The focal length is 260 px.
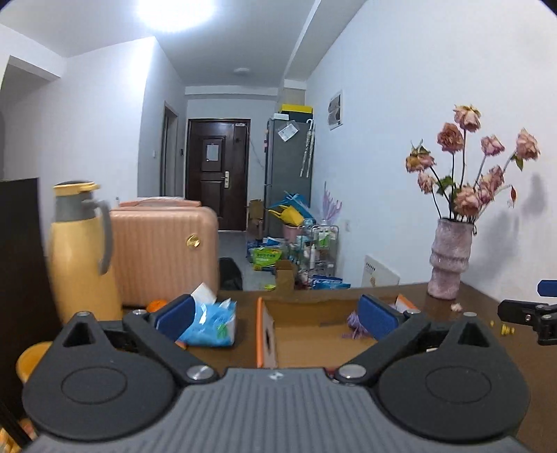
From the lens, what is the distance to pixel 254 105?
4.42 m

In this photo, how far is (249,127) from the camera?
4515mm

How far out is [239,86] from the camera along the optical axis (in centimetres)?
407.0

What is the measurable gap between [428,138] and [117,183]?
2.78 metres

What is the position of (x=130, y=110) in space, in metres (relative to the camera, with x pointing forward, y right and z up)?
(2.242, -1.580, 1.309)

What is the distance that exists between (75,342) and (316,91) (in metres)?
3.38

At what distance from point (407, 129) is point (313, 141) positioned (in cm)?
192.4

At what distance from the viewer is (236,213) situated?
15.796 feet

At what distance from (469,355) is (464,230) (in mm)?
731

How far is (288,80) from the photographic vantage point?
336.3 cm

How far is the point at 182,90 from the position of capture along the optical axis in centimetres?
379.6

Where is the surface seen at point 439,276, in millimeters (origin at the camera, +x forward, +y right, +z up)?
(673, 490, -134)

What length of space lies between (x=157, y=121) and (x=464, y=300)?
3.45 meters

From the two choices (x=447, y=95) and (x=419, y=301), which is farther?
(x=447, y=95)

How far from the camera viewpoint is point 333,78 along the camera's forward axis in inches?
87.93

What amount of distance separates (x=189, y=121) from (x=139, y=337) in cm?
502.7

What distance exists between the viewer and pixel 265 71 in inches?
133.77

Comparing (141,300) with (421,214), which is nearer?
(141,300)

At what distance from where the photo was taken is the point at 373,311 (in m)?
0.12

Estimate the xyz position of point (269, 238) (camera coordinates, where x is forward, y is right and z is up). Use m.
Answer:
(3.106, -0.094, -0.066)

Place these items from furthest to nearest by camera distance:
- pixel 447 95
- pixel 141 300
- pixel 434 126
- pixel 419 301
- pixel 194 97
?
pixel 194 97 → pixel 434 126 → pixel 447 95 → pixel 419 301 → pixel 141 300

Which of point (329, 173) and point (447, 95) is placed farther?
point (329, 173)

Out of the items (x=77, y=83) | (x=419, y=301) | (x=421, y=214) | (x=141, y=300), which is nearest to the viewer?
(x=141, y=300)
